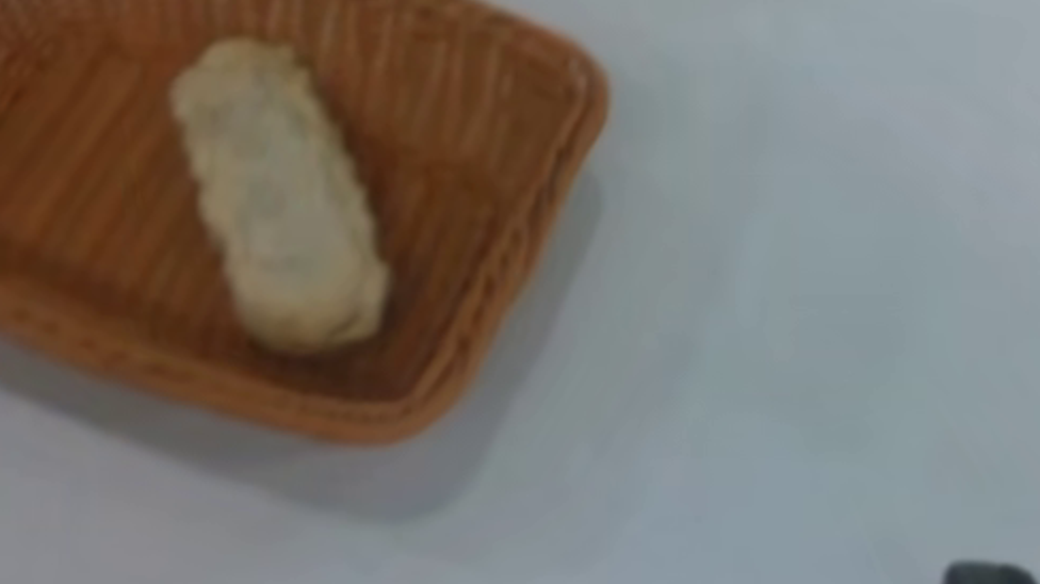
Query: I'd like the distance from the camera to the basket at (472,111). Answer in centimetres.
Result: Depth: 56.8 centimetres.
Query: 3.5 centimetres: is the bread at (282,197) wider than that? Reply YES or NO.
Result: YES
